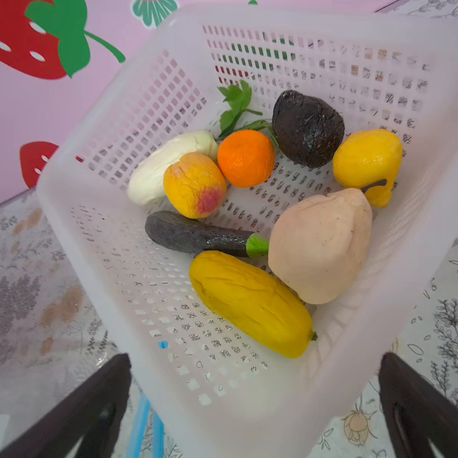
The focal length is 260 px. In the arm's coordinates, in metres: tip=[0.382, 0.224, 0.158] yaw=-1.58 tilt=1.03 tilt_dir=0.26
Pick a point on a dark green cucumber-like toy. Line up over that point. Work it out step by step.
Dark green cucumber-like toy: pixel (198, 237)
Where the gripper would land: (324, 371)
Offset right in the picture ~ -0.100 m
Offset up in the picture ~ 0.110 m
Picture right, in the arm's axes = (cos(yaw), sin(yaw)) = (cos(-1.58), sin(-1.58)) = (-0.009, -1.000)
Picture up, in the arm's axes = (-sin(yaw), cos(yaw)) = (1.000, -0.009)
Move = offset right * picture right + offset up * picture up = -0.100 * (-0.009, -1.000) + 0.110 * (1.000, -0.009) = (0.111, 0.099) m
New position = tip + move = (0.382, 0.224) + (0.111, 0.099) = (0.493, 0.323) m
Distance to move = sqrt(0.111**2 + 0.099**2) = 0.149 m
Lined up before the move (within 0.02 m)? 0.149 >= 0.02, so no
